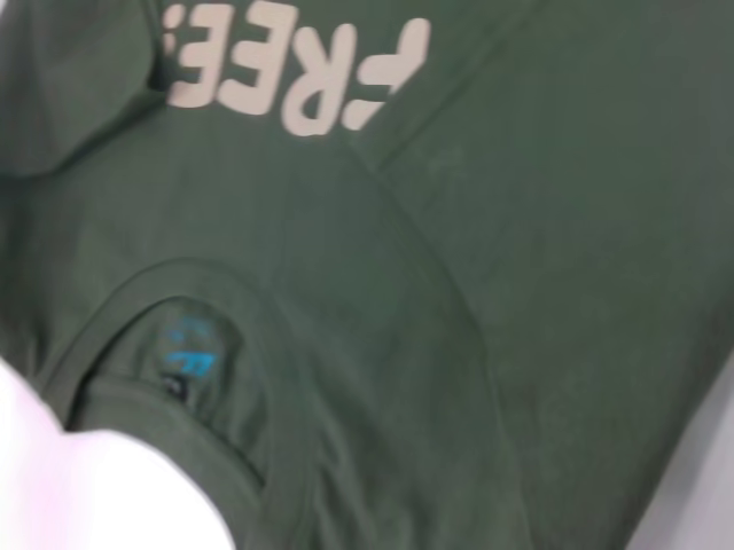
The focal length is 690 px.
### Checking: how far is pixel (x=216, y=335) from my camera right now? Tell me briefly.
It's 31.7 cm away.

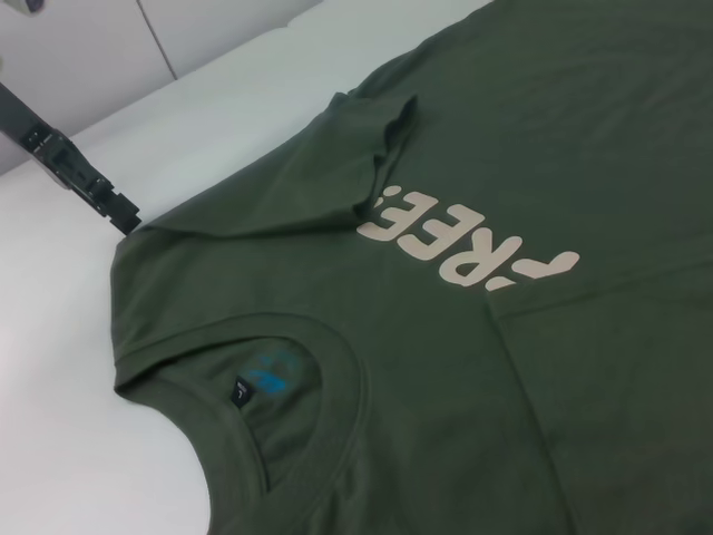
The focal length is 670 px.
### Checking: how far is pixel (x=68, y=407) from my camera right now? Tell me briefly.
It's 41.3 cm away.

